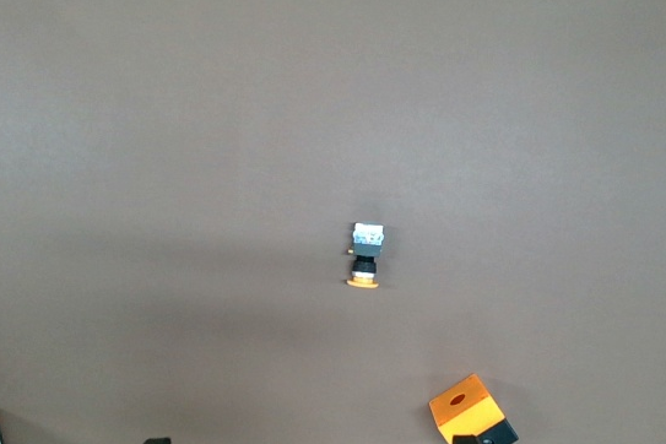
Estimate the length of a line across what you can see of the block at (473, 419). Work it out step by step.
True span ≈ 7.2 cm
Endpoints: (444, 438), (497, 405)
Span in pixels = √((497 − 444)² + (438 − 405)²) = 62 px
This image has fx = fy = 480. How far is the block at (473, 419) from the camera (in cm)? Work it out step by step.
Distance = focal length × true span / span in pixels = 480 × 7.2 / 62 = 55.7 cm
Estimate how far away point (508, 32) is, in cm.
55.1
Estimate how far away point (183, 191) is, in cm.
59.1
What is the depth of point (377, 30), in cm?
55.6
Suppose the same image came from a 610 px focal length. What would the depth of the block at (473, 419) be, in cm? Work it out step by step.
Distance = focal length × true span / span in pixels = 610 × 7.2 / 62 = 70.8 cm
